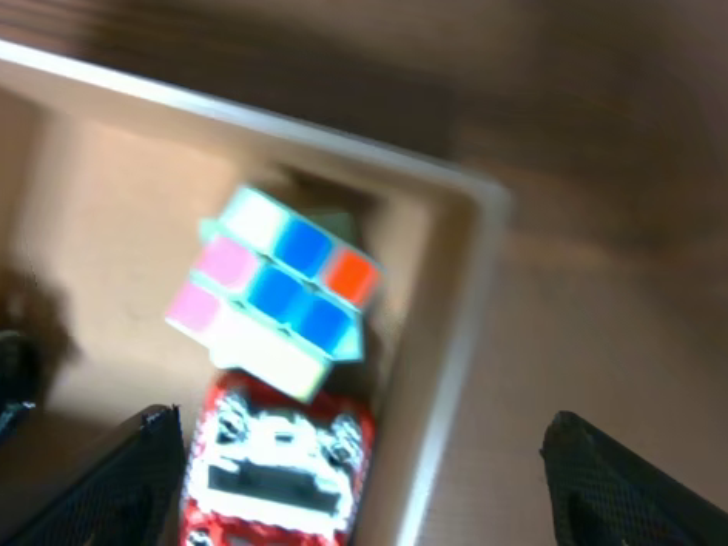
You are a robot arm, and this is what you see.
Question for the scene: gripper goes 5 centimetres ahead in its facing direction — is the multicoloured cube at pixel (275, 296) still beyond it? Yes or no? Yes
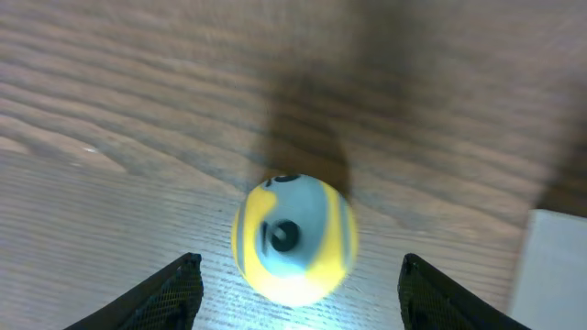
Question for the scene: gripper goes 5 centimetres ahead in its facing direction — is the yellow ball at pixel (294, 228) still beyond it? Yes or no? No
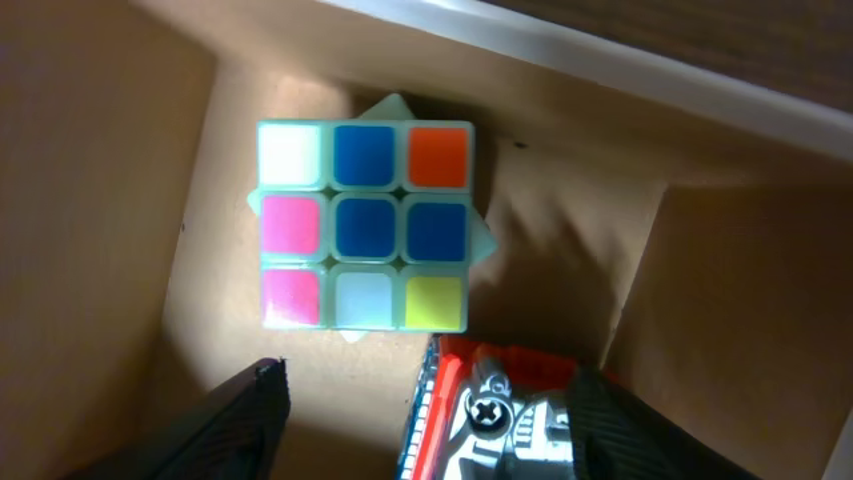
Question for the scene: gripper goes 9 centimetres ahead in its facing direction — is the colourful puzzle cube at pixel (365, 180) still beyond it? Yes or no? No
